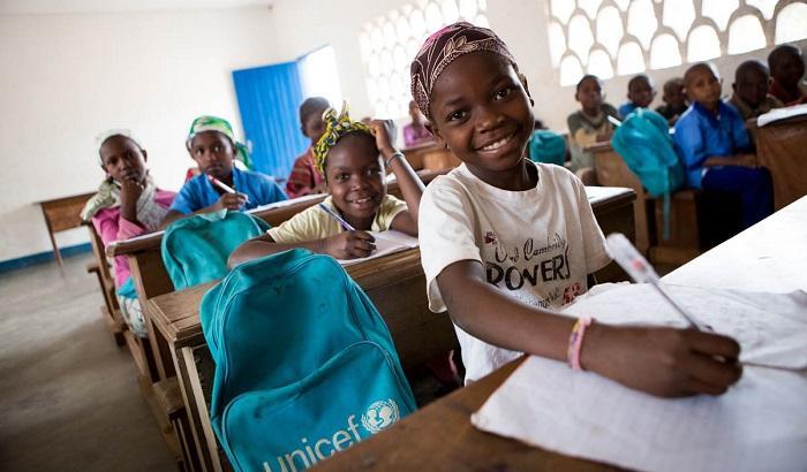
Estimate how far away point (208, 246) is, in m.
1.65
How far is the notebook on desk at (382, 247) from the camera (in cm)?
140.2
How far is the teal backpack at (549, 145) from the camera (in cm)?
352.7
